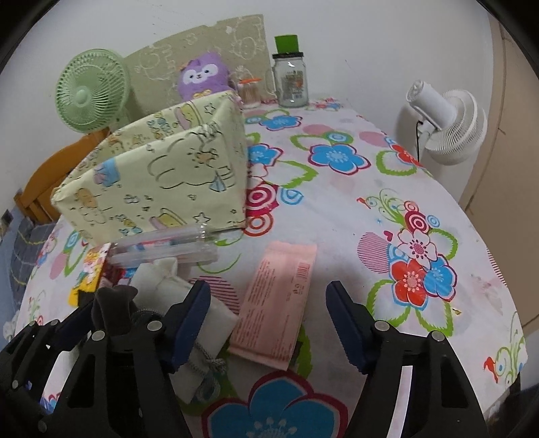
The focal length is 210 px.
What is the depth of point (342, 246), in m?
0.16
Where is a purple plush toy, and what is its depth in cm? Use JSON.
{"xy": [202, 76], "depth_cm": 37.6}
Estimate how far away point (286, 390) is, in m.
0.10
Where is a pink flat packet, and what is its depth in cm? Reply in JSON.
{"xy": [280, 300], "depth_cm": 13.5}
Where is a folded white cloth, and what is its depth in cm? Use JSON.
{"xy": [160, 289], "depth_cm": 12.7}
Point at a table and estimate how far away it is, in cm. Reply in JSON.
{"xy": [337, 216], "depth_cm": 17.9}
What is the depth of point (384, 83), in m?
0.47
